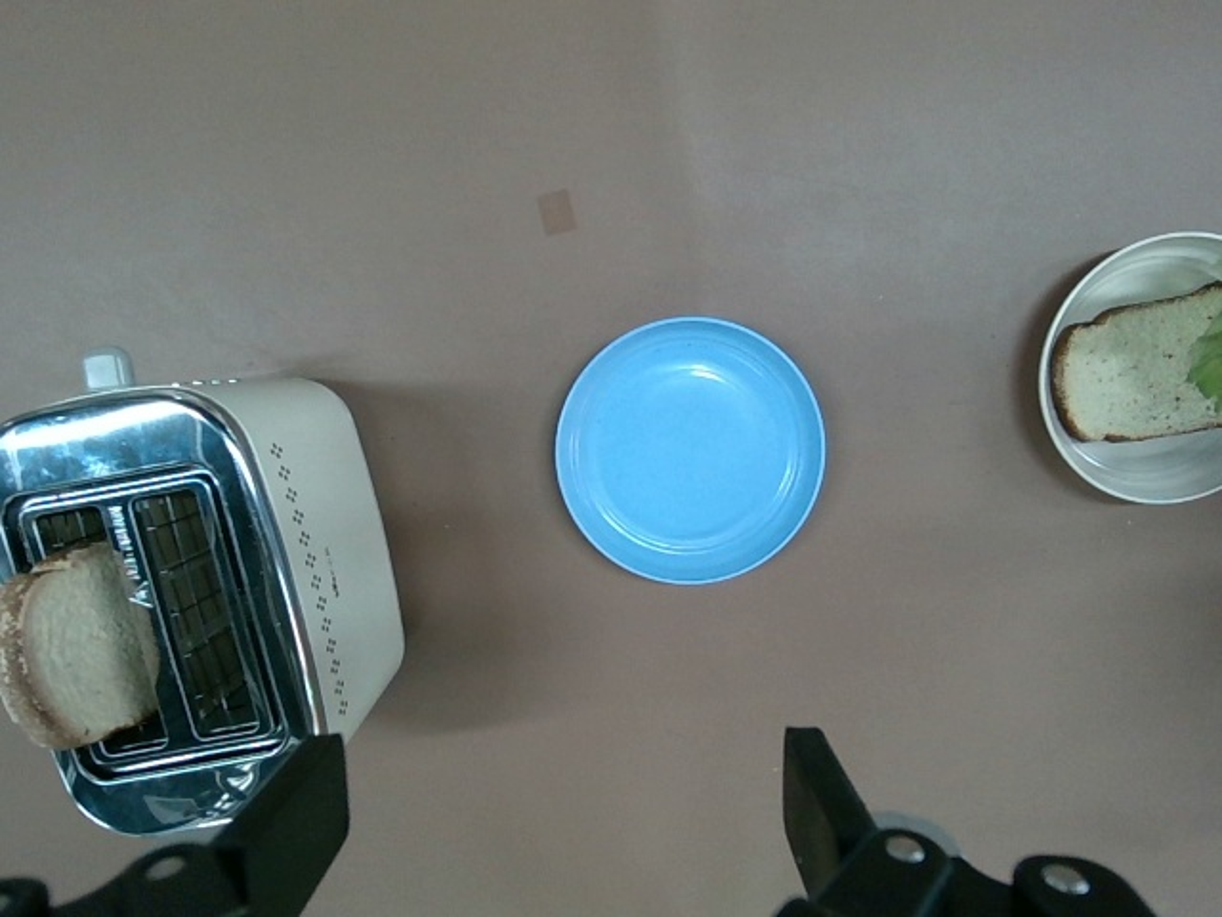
Which is more close to camera, the beige plate at pixel (1152, 480) or the toaster at pixel (327, 541)?
Answer: toaster
Quick check: width of the blue plate at pixel (694, 451) (inches)? Just the number.
Answer: 7.9
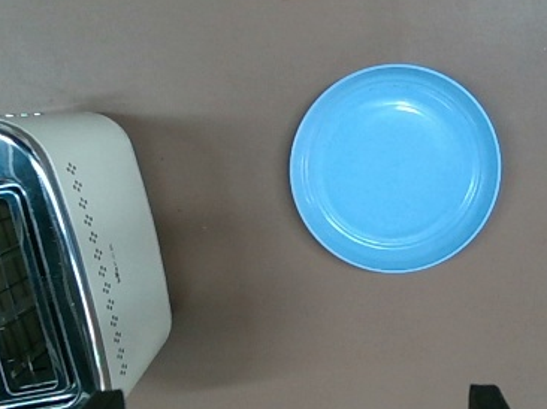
Which is more close to camera, the blue plate at pixel (398, 166) or the toaster at pixel (102, 220)?
Answer: toaster
